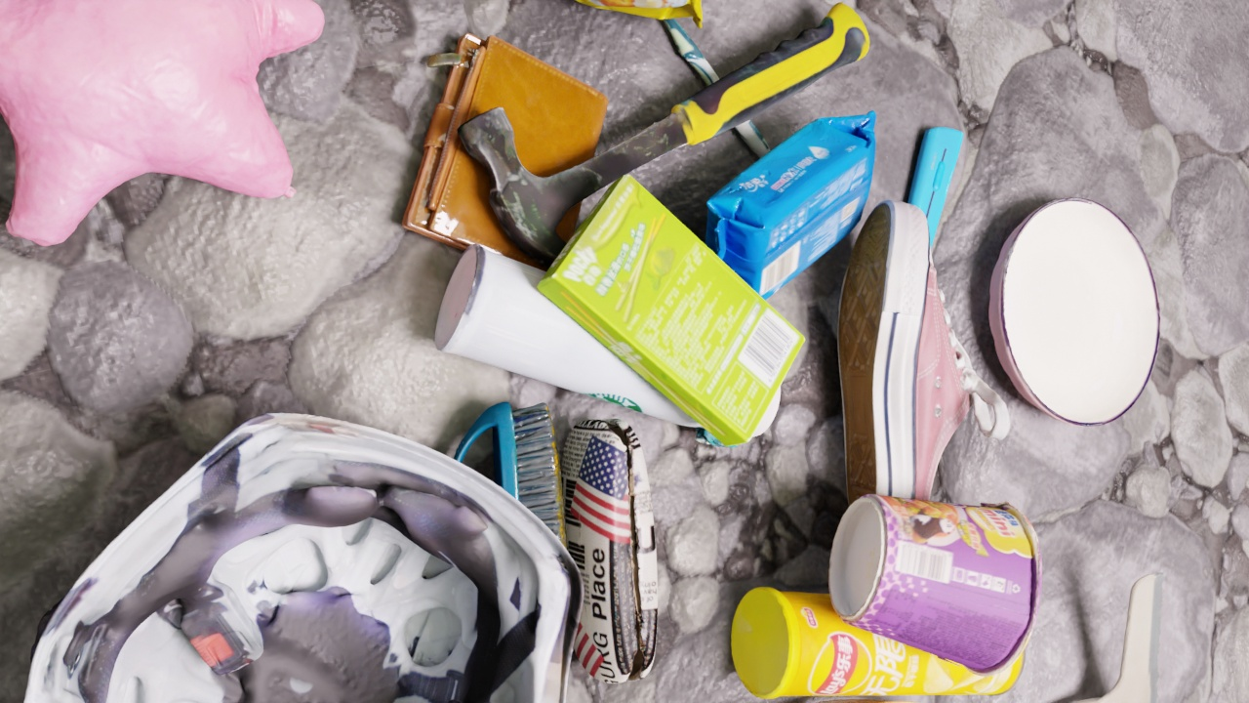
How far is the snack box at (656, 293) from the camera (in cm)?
53.6
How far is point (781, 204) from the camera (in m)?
0.588
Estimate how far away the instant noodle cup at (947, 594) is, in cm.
58.0
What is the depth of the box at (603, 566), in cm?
56.3
